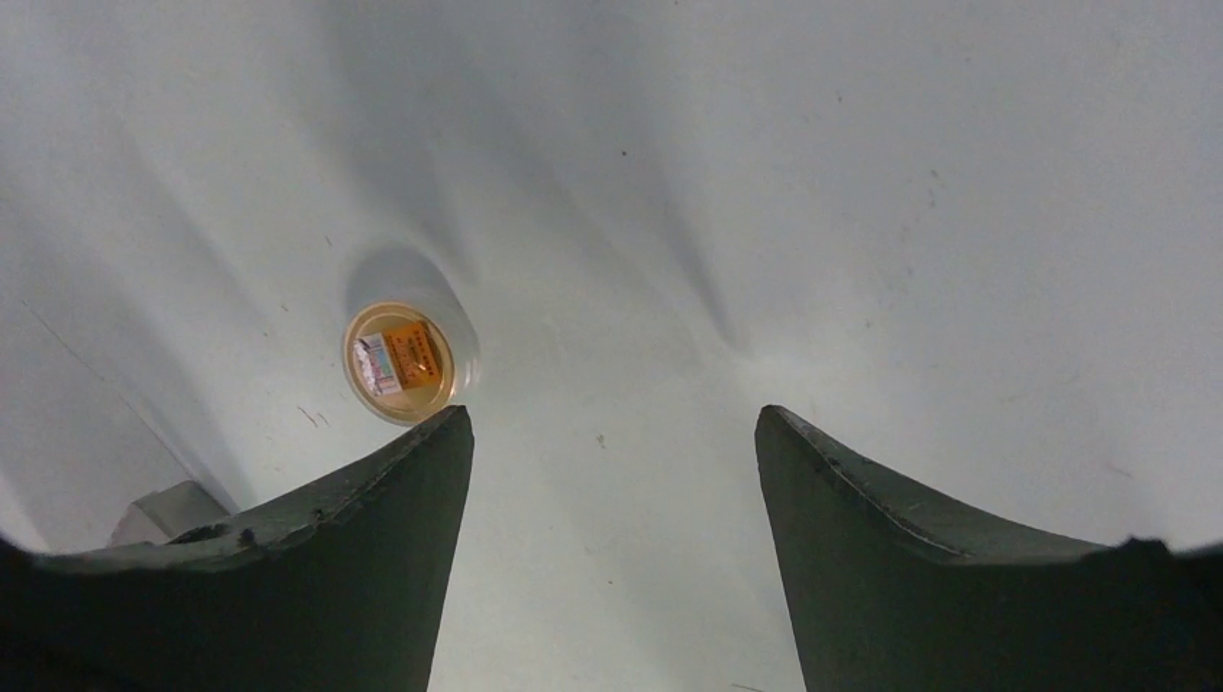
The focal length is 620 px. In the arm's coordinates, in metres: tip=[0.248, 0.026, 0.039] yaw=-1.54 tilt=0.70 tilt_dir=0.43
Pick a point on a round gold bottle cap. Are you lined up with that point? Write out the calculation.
Round gold bottle cap: pixel (397, 346)
Where the gripper would land if lowered straight down: (645, 386)
Offset right in the image ≈ -0.068 m
Offset up in the image ≈ 0.010 m
Image right, in the arm's axes = (cos(yaw), sin(yaw)) = (cos(-1.54), sin(-1.54)) = (0.031, -1.000)
Image up, in the arm's axes = (-sin(yaw), cos(yaw)) = (1.000, 0.031)
Move = offset right × image right + offset up × image up = -0.068 × (0.031, -1.000) + 0.010 × (1.000, 0.031) = (0.008, 0.068) m
Target = tip + move = (0.248, 0.026) + (0.008, 0.068) = (0.256, 0.094) m
Distance to move = √(0.008² + 0.068²) = 0.068 m
Lined up (within 0.02 m)? 0.068 ≥ 0.02, so no
